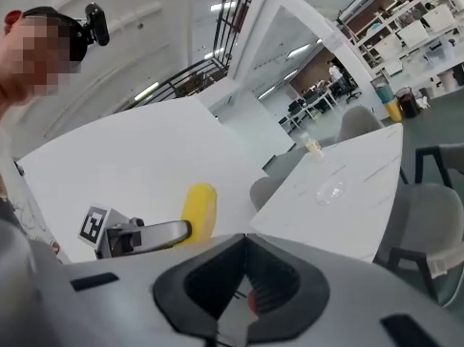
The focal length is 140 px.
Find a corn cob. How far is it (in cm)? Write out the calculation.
Location: (199, 210)
Opposite edges: (181, 213), (216, 213)
Apparent size = 216 - 181 = 35 px
True size ≈ 5.0 cm
Distance from the camera = focal length * true size / apparent size = 140 * 5.0 / 35 = 20.0 cm
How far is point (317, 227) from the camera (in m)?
0.458
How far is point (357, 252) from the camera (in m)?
0.280
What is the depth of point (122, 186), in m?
1.193
